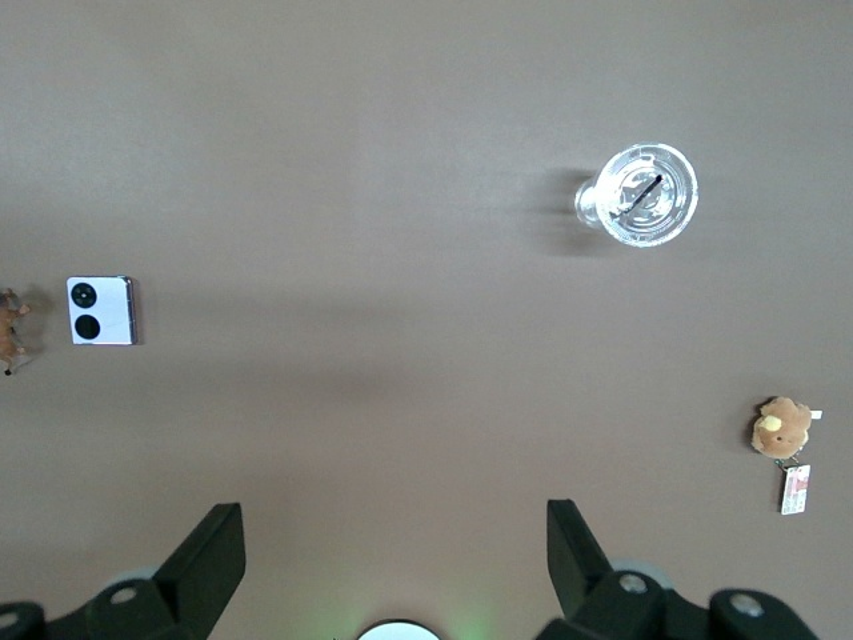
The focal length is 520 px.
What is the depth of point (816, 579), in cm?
70.8
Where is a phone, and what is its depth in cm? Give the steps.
Position in the image: (101, 314)
Opposite edges: (101, 276), (101, 344)
Span in pixels = 344 − 276 = 68 px
Physical span ≈ 8.5 cm
Depth = focal length × physical span / span in pixels = 520 × 8.5 / 68 = 65.0 cm
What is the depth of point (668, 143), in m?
0.609
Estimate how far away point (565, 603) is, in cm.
12.8
